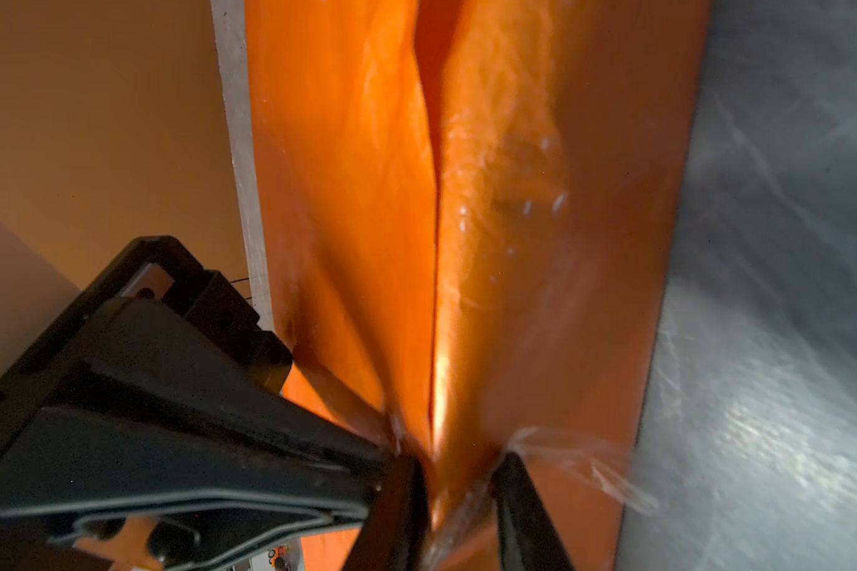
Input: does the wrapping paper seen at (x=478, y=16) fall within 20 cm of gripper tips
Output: Yes.
